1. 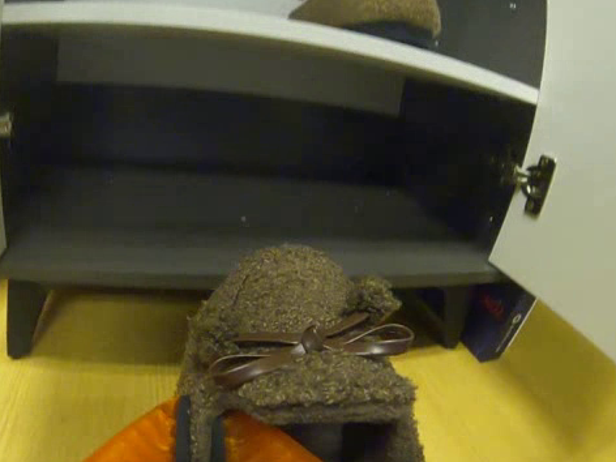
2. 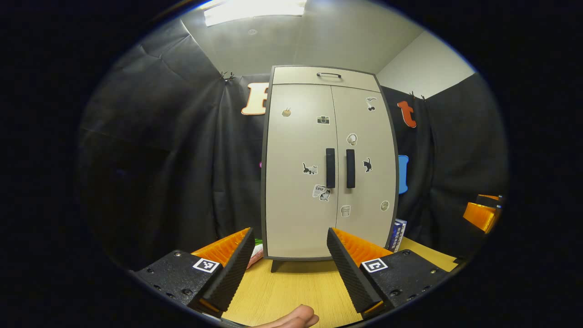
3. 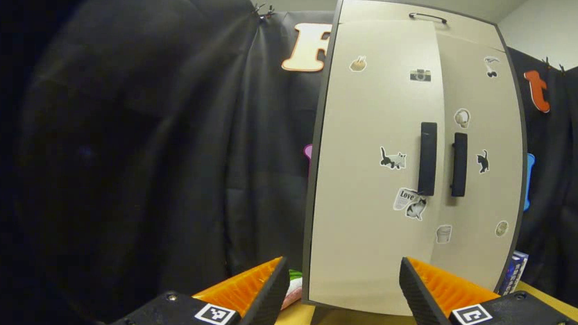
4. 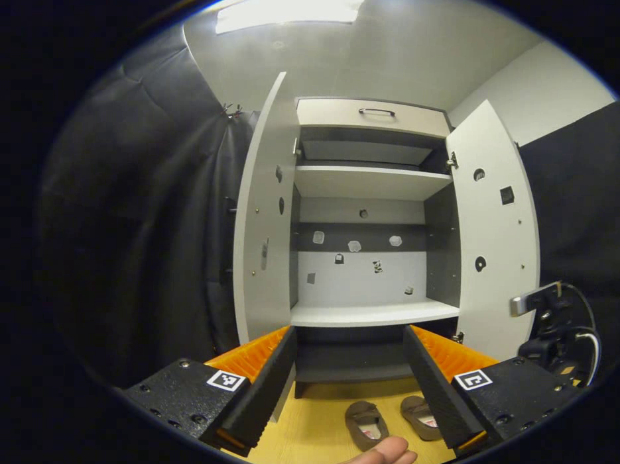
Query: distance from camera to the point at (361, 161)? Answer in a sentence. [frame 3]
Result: The camera is separated from the point at (361, 161) by 41.7 cm.
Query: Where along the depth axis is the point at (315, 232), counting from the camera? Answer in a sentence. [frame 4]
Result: The range from the camera to the point at (315, 232) is 78.8 cm.
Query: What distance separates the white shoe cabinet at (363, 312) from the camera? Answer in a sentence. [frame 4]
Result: Along the camera's viewing axis, the white shoe cabinet at (363, 312) is 56.7 cm out.
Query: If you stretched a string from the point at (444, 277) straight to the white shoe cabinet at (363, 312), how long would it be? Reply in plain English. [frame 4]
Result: Straight-line distance, the point at (444, 277) to the white shoe cabinet at (363, 312): 30.1 cm.
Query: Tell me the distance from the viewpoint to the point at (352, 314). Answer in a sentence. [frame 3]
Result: The distance between the lens and the point at (352, 314) is 49.9 cm.
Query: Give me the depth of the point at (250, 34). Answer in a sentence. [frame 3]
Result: The distance between the camera and the point at (250, 34) comes out to 90.5 cm.
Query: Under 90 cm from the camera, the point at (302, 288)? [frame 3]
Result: yes
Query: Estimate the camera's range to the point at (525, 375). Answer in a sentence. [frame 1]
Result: The z-distance from the camera to the point at (525, 375) is 43.9 cm.
